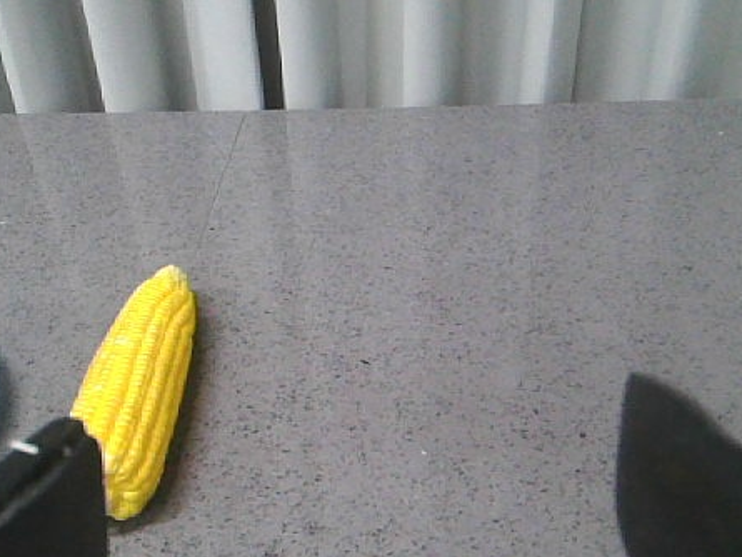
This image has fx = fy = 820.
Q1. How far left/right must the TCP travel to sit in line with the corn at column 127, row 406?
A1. 11 cm left

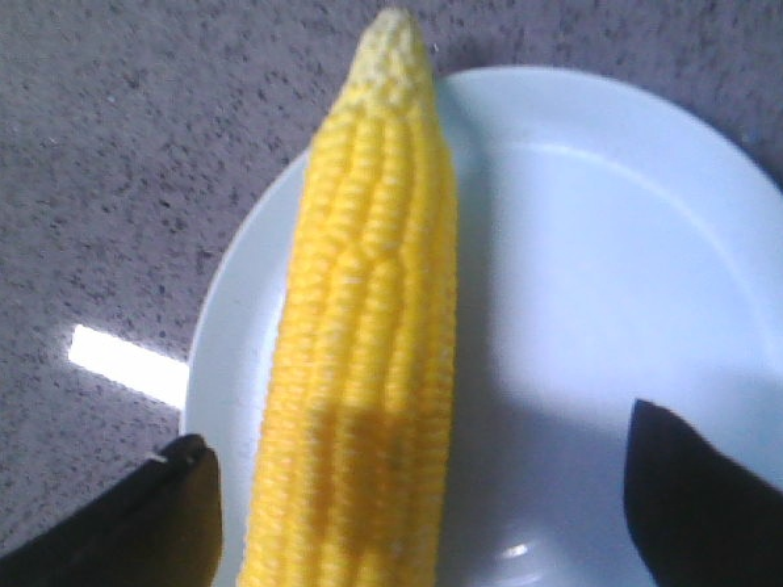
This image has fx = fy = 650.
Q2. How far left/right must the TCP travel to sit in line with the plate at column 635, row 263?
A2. 5 cm right

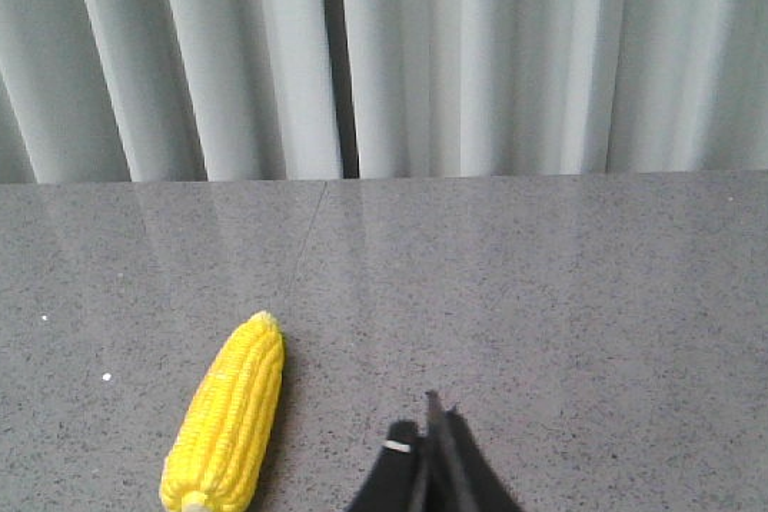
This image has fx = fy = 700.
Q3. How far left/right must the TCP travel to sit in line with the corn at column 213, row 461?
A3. 11 cm left

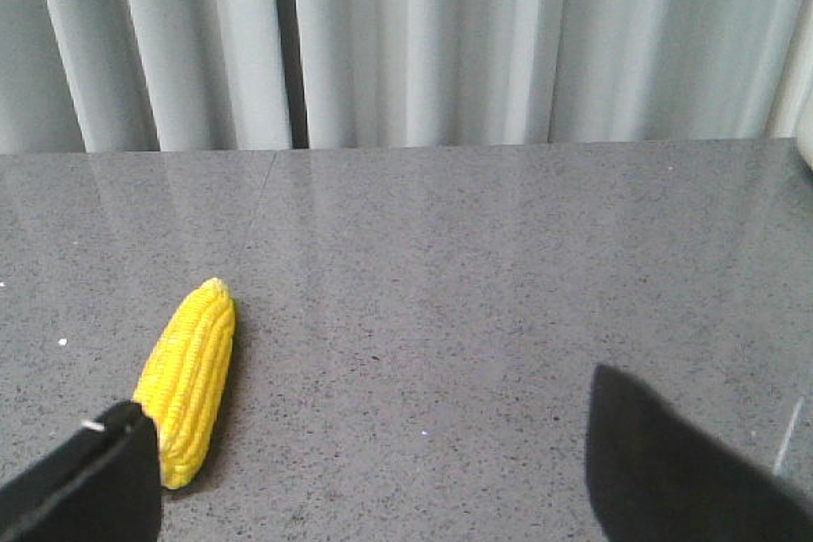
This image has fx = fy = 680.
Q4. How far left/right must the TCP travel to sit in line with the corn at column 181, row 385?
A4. 11 cm left

